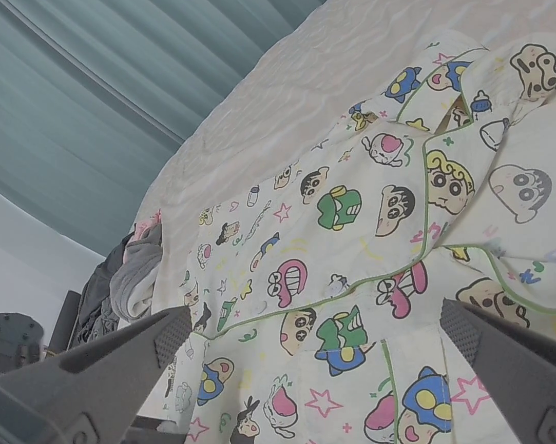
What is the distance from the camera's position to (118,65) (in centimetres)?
126.1

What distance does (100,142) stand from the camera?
5.234ft

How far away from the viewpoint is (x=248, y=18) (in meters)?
1.137

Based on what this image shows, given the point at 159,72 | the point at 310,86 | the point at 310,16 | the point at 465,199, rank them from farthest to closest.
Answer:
the point at 159,72 > the point at 310,16 > the point at 310,86 > the point at 465,199

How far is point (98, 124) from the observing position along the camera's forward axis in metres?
1.507

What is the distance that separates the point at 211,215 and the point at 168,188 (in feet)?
2.162

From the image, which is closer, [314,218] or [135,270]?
[314,218]

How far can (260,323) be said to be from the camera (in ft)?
0.880

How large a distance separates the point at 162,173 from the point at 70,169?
3.092 ft

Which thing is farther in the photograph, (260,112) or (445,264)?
(260,112)

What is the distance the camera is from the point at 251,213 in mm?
404

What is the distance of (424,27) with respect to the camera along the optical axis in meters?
0.285

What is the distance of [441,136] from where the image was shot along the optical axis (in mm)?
173

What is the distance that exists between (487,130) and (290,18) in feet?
4.595

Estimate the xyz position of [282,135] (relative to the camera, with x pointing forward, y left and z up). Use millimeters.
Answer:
(468, -6, 157)

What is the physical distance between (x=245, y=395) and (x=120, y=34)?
1.701 metres

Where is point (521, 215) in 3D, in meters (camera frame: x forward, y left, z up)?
(0.133, -0.158, -0.002)

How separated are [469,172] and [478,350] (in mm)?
142

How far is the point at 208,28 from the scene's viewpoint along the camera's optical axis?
116.4cm

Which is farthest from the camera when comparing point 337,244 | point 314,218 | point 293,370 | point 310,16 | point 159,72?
point 159,72

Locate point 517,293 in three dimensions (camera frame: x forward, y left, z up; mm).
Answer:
(115, -132, -46)

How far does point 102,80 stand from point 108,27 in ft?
1.043

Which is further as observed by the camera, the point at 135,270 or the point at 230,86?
the point at 230,86
